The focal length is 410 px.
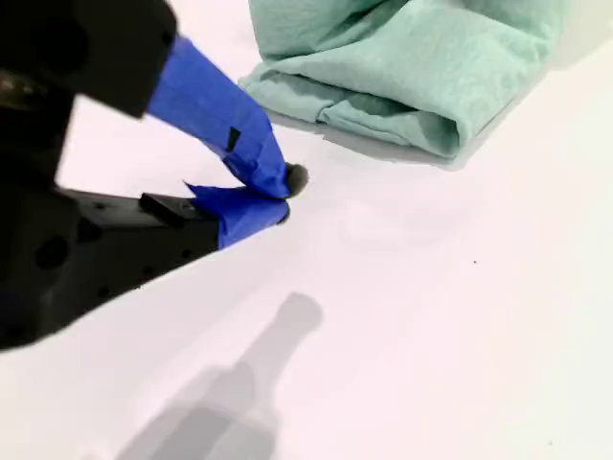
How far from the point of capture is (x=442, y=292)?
0.138m

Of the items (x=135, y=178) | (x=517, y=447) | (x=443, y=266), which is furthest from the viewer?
(x=135, y=178)

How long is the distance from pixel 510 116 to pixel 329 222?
9.3cm

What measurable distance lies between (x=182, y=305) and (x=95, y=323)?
4.6 cm

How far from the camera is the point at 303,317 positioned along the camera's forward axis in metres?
0.151

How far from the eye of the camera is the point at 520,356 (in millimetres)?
117

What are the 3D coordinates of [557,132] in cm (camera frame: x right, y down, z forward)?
(9.1, -3.9, 16.6)

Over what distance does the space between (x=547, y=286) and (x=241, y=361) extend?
4.15 inches

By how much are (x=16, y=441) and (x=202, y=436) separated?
87mm

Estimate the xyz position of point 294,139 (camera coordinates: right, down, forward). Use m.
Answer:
(-0.018, -0.050, 0.227)

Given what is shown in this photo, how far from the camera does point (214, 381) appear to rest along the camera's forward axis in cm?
14.8

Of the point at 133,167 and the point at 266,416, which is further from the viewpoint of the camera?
the point at 133,167

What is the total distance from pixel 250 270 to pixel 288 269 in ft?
0.062

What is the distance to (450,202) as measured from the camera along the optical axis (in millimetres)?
162

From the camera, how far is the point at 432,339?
0.129 m

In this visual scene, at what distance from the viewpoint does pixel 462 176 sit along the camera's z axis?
0.168 m

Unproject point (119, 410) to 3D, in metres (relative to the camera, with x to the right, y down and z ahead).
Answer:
(-0.077, 0.077, 0.156)

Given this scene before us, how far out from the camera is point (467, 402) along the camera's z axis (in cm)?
11.4

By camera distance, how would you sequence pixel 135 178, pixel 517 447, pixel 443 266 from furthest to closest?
1. pixel 135 178
2. pixel 443 266
3. pixel 517 447

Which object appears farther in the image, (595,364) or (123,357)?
(123,357)

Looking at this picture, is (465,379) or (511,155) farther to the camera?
(511,155)

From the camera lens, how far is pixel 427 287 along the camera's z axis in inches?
5.56

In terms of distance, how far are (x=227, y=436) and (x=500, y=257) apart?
10.9cm
